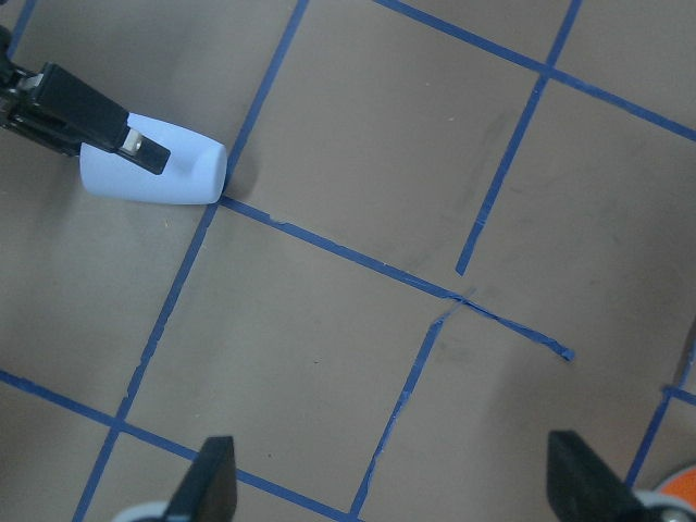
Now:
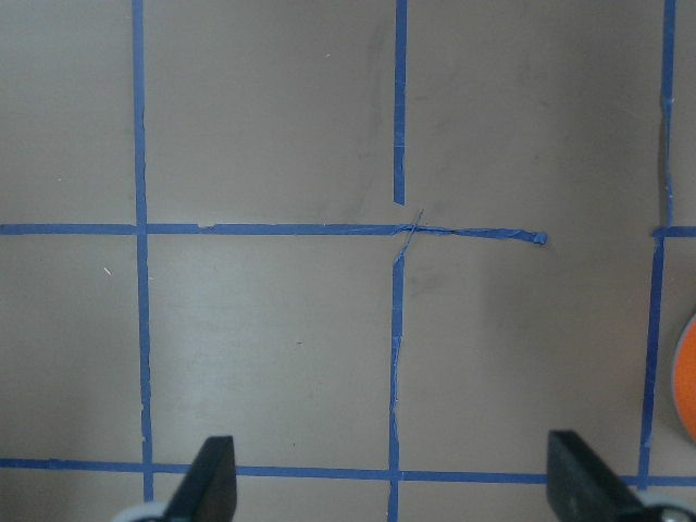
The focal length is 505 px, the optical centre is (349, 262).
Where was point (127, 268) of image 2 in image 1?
[186, 227]
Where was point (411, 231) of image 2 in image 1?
[459, 301]
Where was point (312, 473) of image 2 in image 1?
[275, 490]
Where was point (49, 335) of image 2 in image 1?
[80, 258]
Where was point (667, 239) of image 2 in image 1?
[672, 399]
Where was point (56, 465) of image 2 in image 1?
[26, 386]
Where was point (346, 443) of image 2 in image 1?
[319, 473]
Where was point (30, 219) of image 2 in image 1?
hidden
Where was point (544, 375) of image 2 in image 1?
[523, 480]
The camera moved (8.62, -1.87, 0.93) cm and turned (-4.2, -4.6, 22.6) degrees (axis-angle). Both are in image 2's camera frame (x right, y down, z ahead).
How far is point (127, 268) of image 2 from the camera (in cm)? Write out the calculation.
In image 1: (186, 227)
Lens distortion: small
Corrected for the turn = (186, 227) rotated by (4.2, 4.6, -22.6) degrees = (220, 248)
Disparity in x = 220 − 127 = 93 px
Pixels from centre = 220 − 349 = -129 px
Depth = (focal length × move right − pixels from centre × move ahead) / disparity = (505 × 8.62 − (-129) × 0.93) / 93 = (4353.1 − (-119.97)) / 93 = 4473.07 / 93 = 48.1 cm
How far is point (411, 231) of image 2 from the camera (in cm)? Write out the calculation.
In image 1: (459, 301)
Lens distortion: small
Corrected for the turn = (459, 301) rotated by (4.2, 4.6, -22.6) degrees = (501, 211)
Disparity in x = 501 − 411 = 90 px
Pixels from centre = 501 − 349 = 152 px
Depth = (focal length × move right − pixels from centre × move ahead) / disparity = (505 × 8.62 − 152 × 0.93) / 90 = (4353.1 − 141.36) / 90 = 4211.74 / 90 = 46.8 cm
